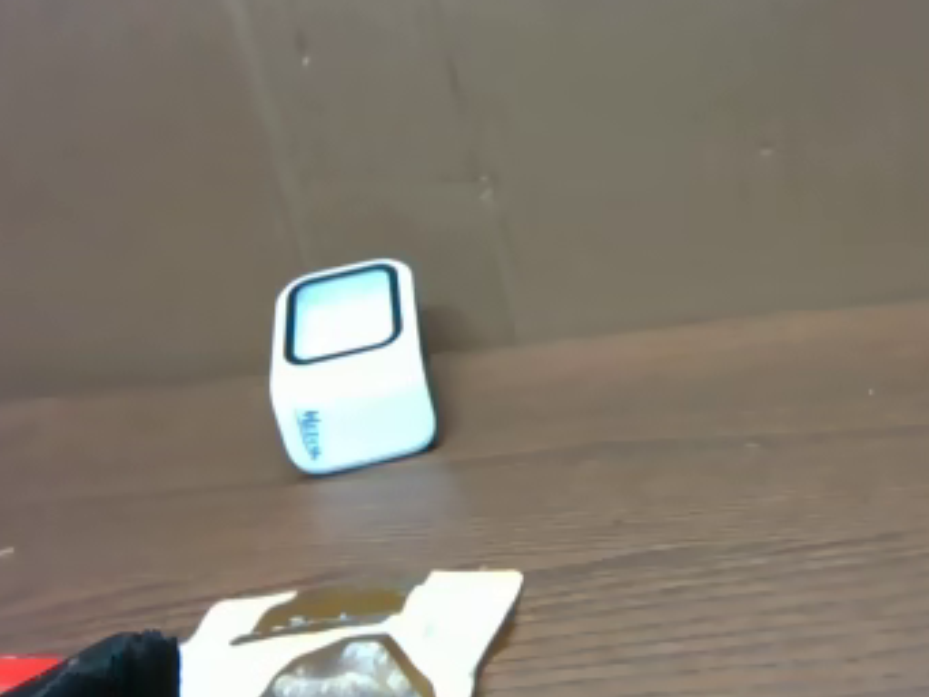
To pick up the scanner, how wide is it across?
92 millimeters
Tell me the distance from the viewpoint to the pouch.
327 millimeters
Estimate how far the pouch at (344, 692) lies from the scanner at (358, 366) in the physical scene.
232 millimeters
